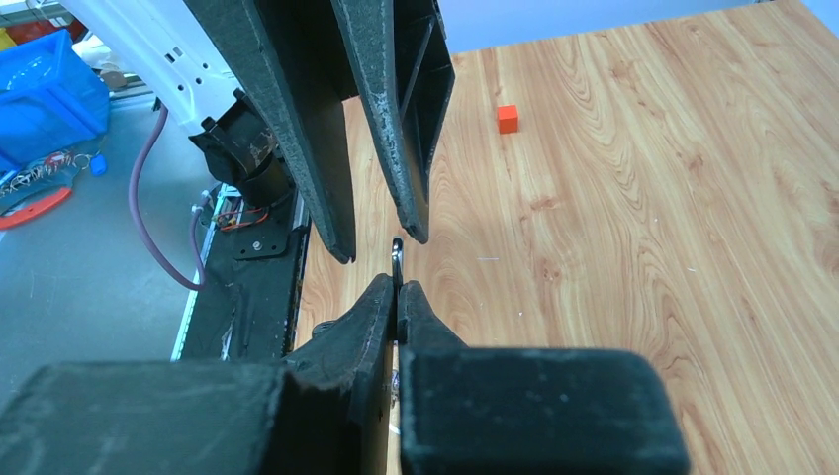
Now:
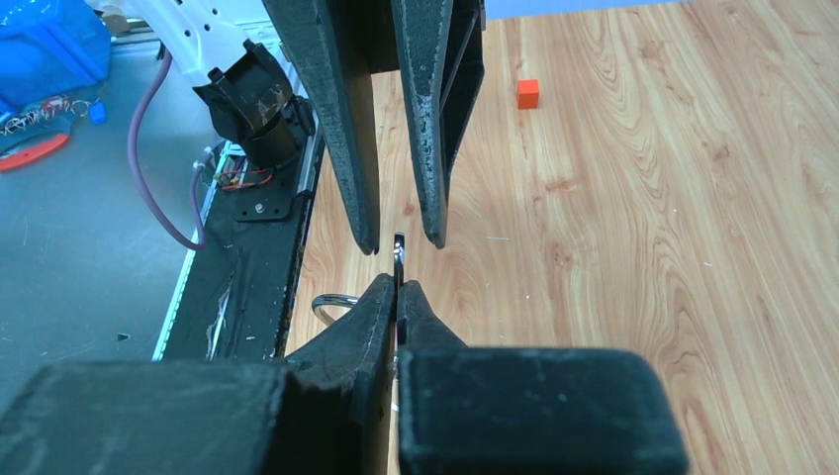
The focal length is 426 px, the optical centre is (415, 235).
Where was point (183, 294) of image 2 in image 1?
[187, 334]
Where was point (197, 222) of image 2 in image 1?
[197, 263]
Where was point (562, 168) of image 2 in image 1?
[545, 187]
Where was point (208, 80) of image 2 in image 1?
[201, 129]
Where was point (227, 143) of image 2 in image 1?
[223, 186]
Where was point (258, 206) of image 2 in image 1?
[256, 244]
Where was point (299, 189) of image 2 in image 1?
[294, 225]
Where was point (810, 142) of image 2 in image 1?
[778, 146]
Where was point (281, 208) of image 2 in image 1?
[278, 244]
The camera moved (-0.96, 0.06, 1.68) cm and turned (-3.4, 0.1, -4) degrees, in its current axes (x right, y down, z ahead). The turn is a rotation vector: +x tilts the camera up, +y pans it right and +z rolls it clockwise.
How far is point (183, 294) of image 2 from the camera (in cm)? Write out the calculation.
Same point in image 1: (187, 334)
Lens distortion: small
Without the rotation = (187, 334) rotated by (3.4, -0.1, 4) degrees = (183, 292)
Parallax in y = 292 - 294 = -2 px, too small to triangulate
Estimated depth ~ 45.8 cm
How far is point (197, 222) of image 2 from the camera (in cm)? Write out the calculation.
Same point in image 1: (197, 263)
Lens distortion: small
Without the rotation = (197, 263) rotated by (3.4, -0.1, 4) degrees = (196, 222)
Parallax in x = 196 - 197 = -1 px, too small to triangulate
Estimated depth ~ 50.1 cm
